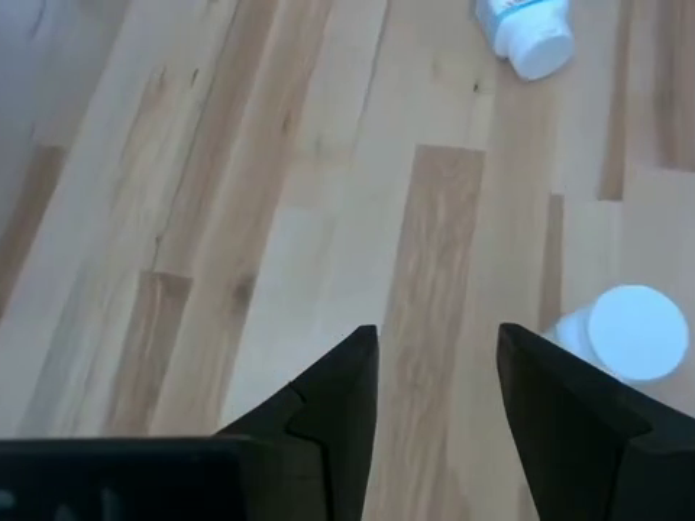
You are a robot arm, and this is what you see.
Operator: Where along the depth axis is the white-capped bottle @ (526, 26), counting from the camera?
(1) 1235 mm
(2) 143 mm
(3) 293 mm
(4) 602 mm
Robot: 3
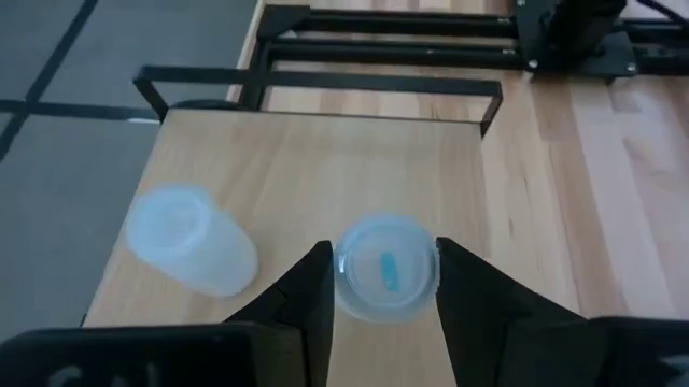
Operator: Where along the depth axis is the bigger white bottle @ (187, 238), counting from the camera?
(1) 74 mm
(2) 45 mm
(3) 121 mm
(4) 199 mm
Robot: 3
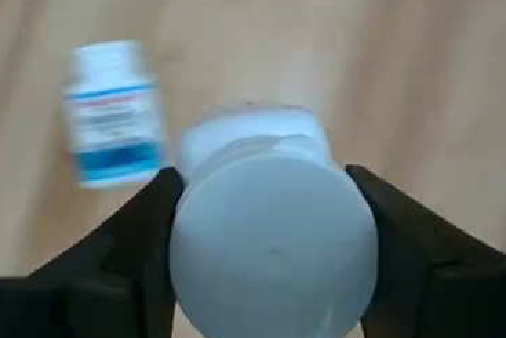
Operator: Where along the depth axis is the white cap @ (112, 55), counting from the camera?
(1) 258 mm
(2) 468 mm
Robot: 1
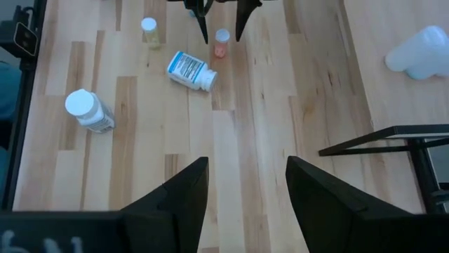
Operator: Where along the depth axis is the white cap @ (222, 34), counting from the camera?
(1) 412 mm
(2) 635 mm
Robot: 1
